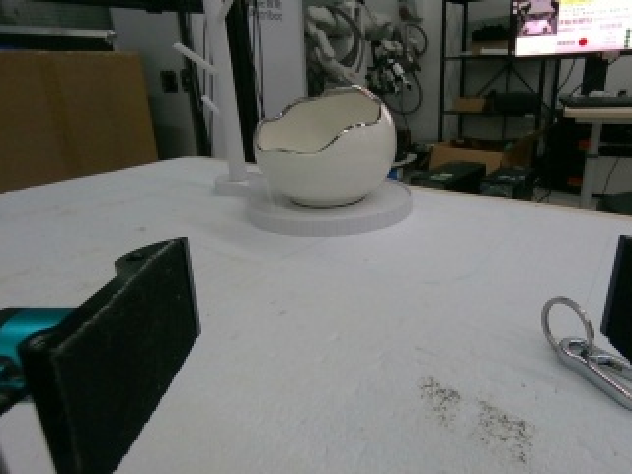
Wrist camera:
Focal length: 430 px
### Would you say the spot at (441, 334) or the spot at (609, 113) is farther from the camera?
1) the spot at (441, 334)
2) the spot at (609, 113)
2) the spot at (609, 113)

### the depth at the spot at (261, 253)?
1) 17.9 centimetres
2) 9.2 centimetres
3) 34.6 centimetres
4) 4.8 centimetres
3) 34.6 centimetres

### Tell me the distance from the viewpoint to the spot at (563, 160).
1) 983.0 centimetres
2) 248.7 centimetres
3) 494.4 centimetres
2) 248.7 centimetres

